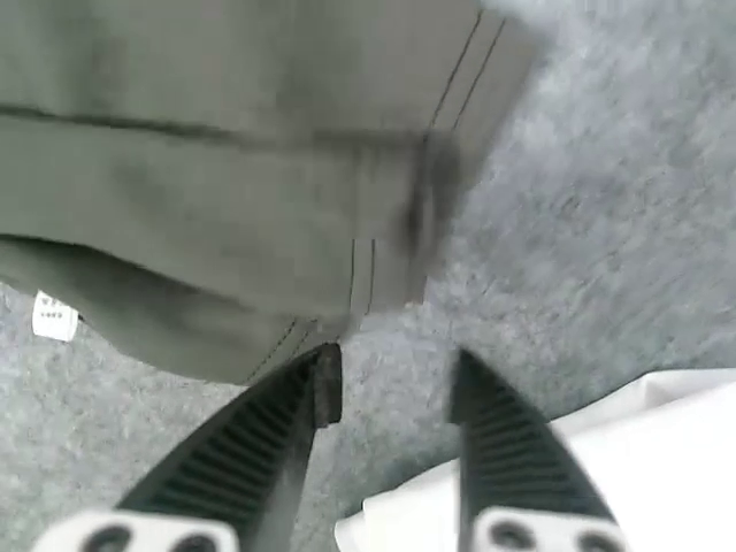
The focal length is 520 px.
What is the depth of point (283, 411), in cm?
10.5
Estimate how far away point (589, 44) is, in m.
0.164
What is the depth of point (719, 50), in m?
0.166
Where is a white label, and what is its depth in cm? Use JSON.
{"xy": [51, 317], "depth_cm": 18.2}
